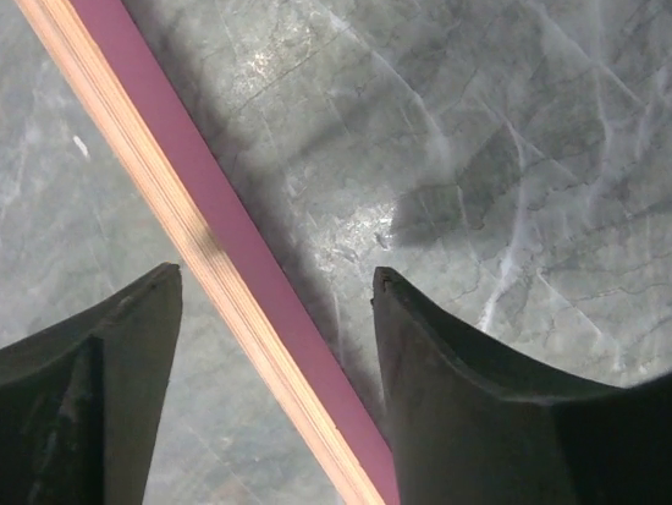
What is the separation between the fingertips and the pink bar at column 334, row 398? No need to be exact. Write numbers in words.
two inches
